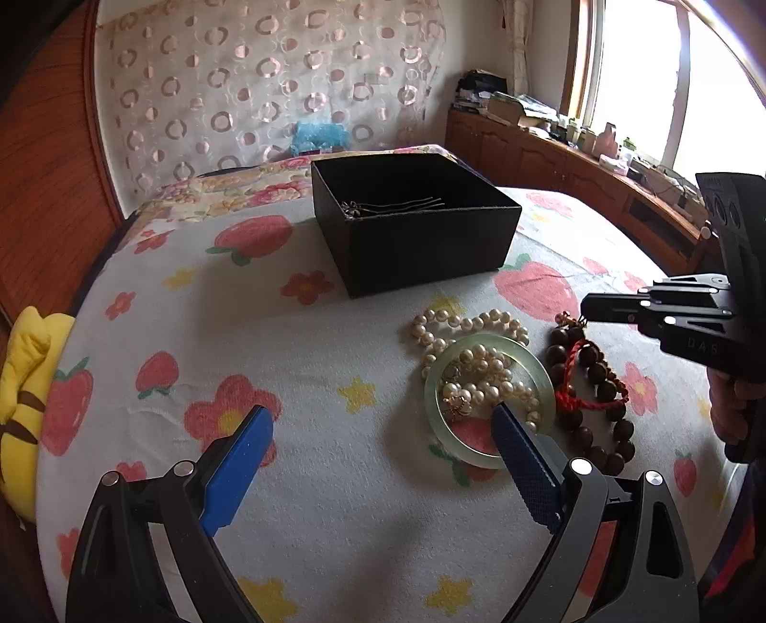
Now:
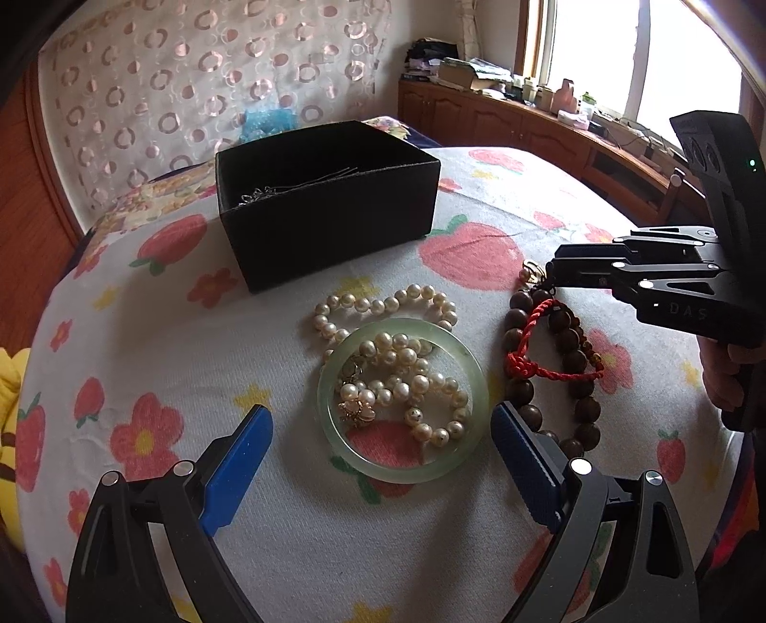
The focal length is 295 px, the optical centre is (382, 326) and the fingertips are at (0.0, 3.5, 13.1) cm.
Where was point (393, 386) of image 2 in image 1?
[484, 389]
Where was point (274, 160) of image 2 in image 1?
[364, 180]
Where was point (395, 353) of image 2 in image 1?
[486, 363]
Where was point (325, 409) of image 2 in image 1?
[434, 402]
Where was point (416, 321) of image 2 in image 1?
[502, 339]
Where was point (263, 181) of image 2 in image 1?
[350, 197]
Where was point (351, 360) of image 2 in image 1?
[452, 364]
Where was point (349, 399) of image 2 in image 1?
[453, 395]
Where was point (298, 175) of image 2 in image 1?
[384, 198]
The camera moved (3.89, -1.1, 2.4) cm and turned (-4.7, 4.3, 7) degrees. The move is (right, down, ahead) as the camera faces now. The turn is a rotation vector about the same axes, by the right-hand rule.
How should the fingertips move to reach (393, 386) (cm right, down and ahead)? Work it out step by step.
Same point in image 1: (484, 389)
Lens distortion: too large to triangulate
Estimated depth ≈ 12.3 cm
Right of the camera = (x - centre x) × depth / focal length = (393 - 382) × 12.3 / 295 = 0.5 cm
Down from the camera = (y - centre y) × depth / focal length = (386 - 326) × 12.3 / 295 = 2.5 cm
From the fingertips = (right, down, depth) - fingertips = (0.5, 2.5, 12.3) - (0.0, 3.5, 13.1) = (0.5, -1.0, -0.8) cm
Between the fingers? maybe
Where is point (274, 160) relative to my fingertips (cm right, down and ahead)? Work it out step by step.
Same point in image 1: (364, 180)
Lens distortion: too large to triangulate
Estimated depth ≈ 21.0 cm
Right of the camera ≈ -9.2 cm
Down from the camera ≈ -14.1 cm
From the fingertips = (right, down, depth) - fingertips = (-9.2, -14.1, 21.0) - (0.0, 3.5, 13.1) = (-9.2, -17.6, 7.9) cm
Between the fingers? no
